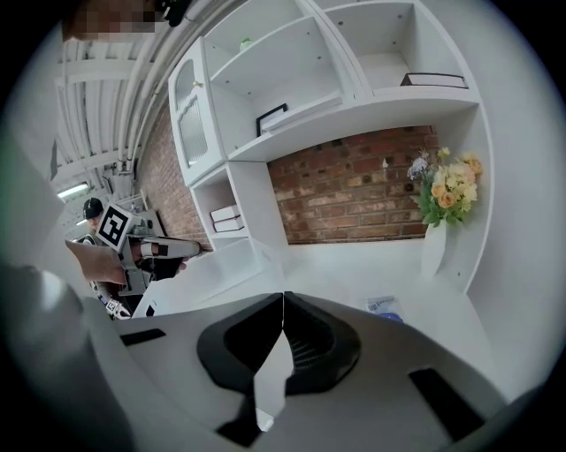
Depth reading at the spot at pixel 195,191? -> about 0.535 m
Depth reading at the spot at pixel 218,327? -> about 0.053 m
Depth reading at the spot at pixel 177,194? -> about 1.234 m
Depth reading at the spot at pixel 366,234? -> about 0.564 m
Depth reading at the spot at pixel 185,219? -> about 1.325 m
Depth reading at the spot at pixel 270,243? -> about 0.549 m
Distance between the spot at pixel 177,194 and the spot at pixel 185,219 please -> about 0.292 m
